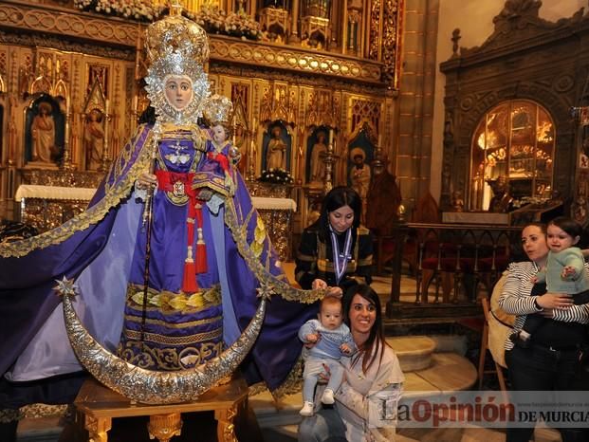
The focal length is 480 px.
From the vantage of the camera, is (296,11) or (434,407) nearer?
(434,407)

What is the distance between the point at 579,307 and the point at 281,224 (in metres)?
4.88

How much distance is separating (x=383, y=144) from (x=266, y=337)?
28.4 feet

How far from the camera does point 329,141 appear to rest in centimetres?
1030

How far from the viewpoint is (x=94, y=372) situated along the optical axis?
2626 millimetres

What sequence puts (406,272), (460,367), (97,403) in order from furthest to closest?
1. (406,272)
2. (460,367)
3. (97,403)

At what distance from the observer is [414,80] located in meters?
11.5

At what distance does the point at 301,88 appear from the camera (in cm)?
1043

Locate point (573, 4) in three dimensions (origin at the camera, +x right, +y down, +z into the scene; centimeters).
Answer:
(500, -389, 879)

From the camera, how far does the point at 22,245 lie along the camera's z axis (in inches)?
107

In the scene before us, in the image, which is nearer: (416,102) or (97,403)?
(97,403)

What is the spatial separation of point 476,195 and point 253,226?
8595 millimetres

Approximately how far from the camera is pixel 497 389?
5033 mm

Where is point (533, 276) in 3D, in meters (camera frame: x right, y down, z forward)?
(1.55, 0.36, 3.18)

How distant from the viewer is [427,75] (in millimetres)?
11513

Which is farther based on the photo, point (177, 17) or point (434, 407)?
point (434, 407)

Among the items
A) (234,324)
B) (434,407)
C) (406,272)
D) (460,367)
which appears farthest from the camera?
(406,272)

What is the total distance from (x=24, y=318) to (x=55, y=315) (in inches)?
9.0

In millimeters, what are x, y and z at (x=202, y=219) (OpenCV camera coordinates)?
(-585, -9, 3059)

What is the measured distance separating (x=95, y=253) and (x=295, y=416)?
2233 millimetres

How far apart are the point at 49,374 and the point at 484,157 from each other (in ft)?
31.9

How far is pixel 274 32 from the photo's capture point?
10.7 metres

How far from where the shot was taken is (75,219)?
9.24 ft
